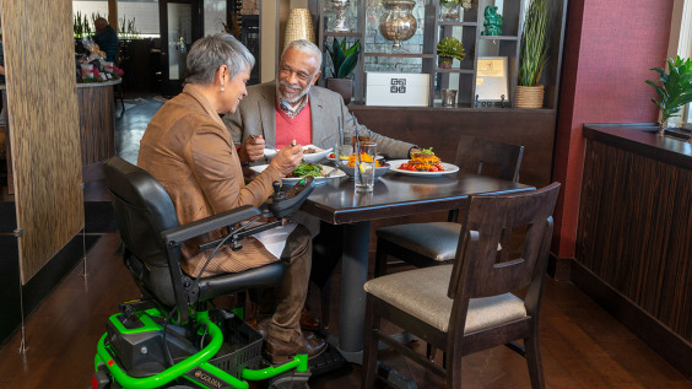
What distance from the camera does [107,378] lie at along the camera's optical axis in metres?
2.26

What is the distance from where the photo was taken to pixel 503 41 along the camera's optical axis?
14.6ft

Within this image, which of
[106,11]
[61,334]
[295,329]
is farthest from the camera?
[106,11]

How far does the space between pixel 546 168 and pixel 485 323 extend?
88.1 inches

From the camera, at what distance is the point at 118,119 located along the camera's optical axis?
10626 millimetres

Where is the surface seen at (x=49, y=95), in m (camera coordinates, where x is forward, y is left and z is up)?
(3.40, 1.44, 0.48)

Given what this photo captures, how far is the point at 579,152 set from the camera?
4.01m

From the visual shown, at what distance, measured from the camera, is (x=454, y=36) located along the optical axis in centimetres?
447

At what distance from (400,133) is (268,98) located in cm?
108

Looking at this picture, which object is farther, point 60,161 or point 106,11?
point 106,11

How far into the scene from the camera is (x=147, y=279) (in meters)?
2.26

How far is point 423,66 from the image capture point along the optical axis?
14.5 feet

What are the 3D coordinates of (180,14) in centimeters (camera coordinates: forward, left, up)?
(1514, 354, 386)

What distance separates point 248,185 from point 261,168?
43 centimetres

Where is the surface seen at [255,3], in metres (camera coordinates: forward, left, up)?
(8.22, 1.05, 2.22)

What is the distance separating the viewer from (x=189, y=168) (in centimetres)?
223

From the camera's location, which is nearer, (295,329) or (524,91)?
(295,329)

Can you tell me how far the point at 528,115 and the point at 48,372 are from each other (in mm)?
2909

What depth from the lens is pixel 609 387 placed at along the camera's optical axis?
2.81 metres

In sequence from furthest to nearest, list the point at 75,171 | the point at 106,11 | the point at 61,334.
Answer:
the point at 106,11 → the point at 75,171 → the point at 61,334

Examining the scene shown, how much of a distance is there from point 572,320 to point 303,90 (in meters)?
1.70

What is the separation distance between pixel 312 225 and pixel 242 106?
681 mm
